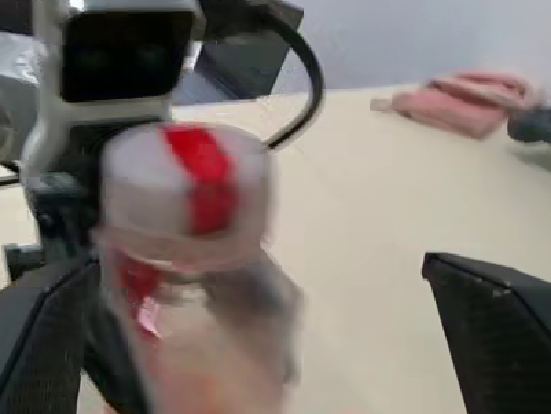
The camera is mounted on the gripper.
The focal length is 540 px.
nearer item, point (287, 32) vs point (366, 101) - point (287, 32)
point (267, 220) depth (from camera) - 13.4 cm
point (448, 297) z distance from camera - 9.9 cm
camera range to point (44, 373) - 6.9 cm
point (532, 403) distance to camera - 7.6 cm
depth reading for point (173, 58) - 17.5 cm
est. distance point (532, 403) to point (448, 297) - 2.5 cm
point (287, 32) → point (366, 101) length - 66.7 cm
